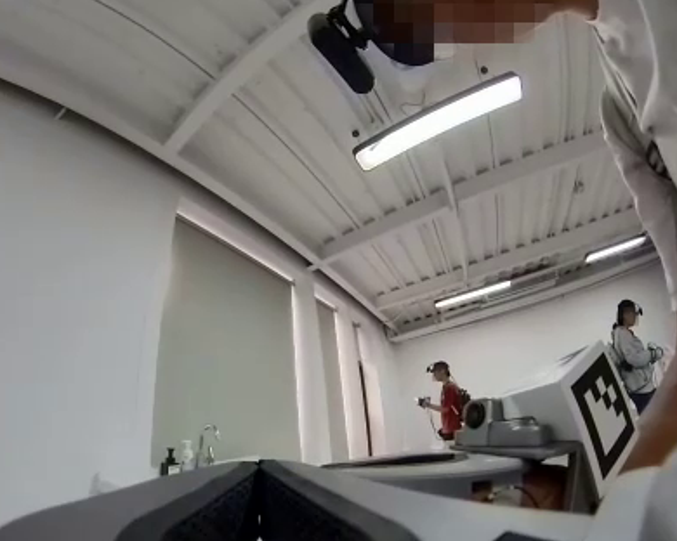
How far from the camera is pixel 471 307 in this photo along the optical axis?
4831 mm

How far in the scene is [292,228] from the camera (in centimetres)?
276.8

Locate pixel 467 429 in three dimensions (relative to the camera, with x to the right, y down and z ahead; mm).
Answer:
(95, 102, 161)

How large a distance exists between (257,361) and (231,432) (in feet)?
2.05

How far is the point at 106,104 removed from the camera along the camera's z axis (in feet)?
3.88

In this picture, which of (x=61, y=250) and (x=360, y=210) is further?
(x=360, y=210)

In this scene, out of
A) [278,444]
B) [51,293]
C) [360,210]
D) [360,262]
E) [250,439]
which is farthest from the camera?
[360,262]

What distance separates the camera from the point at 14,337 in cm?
49.1

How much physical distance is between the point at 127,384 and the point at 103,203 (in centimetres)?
103.9

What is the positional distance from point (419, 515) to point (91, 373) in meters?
1.29

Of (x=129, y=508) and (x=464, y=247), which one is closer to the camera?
(x=129, y=508)

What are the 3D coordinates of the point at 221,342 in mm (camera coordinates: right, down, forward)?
(-798, 488, 1638)

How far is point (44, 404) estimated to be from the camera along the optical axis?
1.613 ft

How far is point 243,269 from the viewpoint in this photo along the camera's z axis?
88.05 inches

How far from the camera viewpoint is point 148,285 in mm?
1189

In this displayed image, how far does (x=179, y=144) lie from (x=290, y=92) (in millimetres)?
826

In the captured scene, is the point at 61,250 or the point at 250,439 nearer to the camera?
the point at 61,250

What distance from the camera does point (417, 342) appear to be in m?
5.09

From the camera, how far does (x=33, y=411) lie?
444mm

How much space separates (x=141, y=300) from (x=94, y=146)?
1103 mm

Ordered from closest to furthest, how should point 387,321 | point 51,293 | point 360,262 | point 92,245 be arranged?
point 51,293
point 92,245
point 360,262
point 387,321

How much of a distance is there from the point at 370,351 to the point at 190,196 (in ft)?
11.21

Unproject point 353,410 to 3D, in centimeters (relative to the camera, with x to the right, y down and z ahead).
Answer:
(26.9, 177.5, 315.8)
